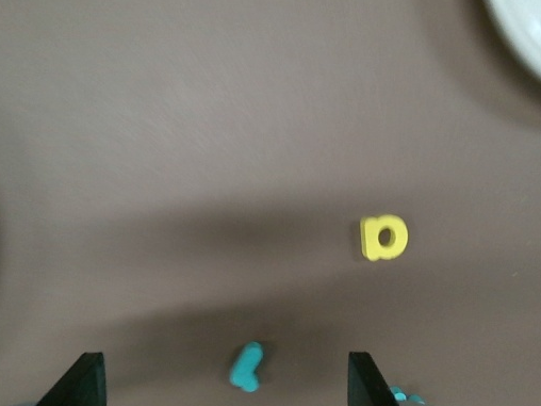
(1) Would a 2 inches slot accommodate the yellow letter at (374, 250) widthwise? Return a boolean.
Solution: True
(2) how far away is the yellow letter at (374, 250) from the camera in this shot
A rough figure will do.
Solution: Approximately 0.24 metres
